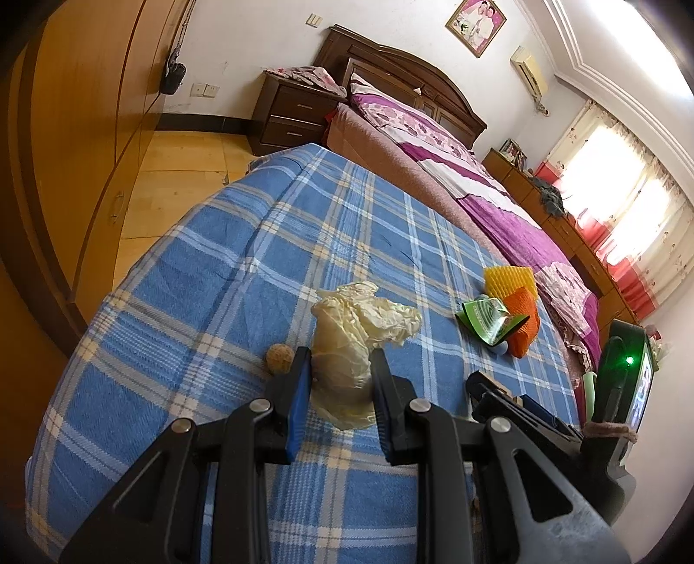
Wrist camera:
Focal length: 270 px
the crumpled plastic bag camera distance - 109 millimetres
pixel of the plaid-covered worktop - (208, 278)
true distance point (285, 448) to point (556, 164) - 3852 millimetres
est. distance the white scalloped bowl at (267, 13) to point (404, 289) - no white scalloped bowl visible
